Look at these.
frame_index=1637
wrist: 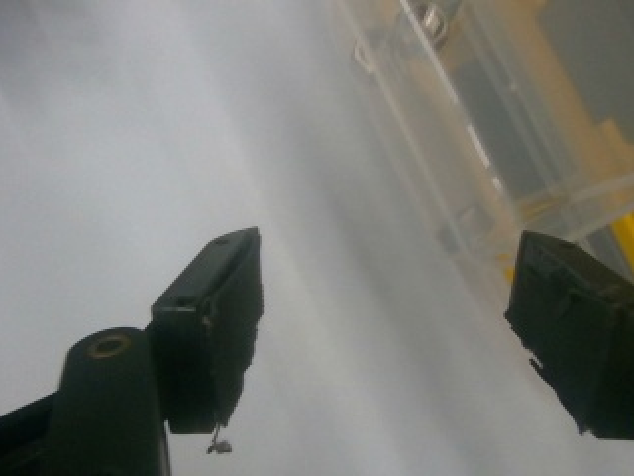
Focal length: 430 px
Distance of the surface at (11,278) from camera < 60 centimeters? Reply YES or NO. YES
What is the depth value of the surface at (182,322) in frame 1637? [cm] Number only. 6.9
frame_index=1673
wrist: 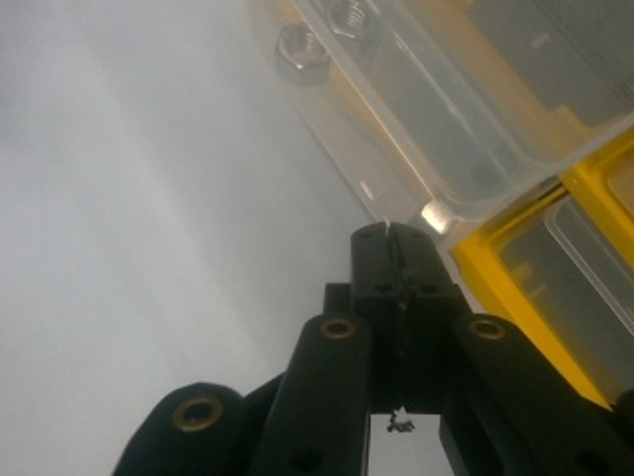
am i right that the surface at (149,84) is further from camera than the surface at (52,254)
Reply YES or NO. YES
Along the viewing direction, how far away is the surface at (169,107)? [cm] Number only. 29.3
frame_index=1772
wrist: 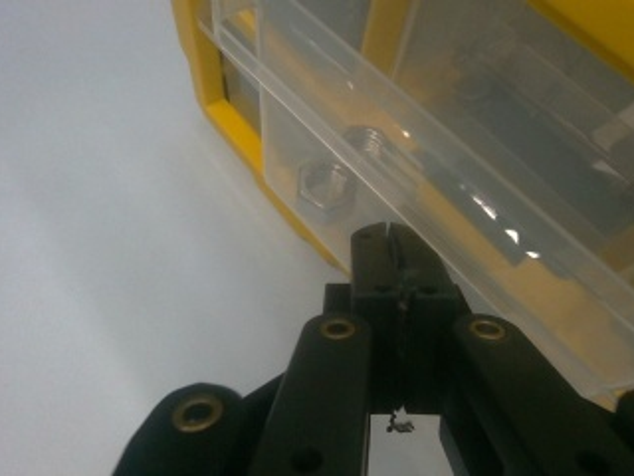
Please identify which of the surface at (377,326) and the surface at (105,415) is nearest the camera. surface at (377,326)
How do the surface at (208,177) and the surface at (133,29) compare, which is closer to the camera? surface at (208,177)
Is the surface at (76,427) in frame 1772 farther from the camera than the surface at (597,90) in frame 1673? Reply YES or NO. YES
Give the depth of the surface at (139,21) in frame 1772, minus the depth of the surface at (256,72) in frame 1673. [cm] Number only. 6.1
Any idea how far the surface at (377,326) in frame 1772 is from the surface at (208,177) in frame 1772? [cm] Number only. 24.5
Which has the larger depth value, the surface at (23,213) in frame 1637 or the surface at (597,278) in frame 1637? surface at (23,213) in frame 1637
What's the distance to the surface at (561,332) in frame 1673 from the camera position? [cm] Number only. 23.7
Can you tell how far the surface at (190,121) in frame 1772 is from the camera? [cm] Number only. 32.6
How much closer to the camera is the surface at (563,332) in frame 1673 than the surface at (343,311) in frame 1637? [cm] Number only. 5.6
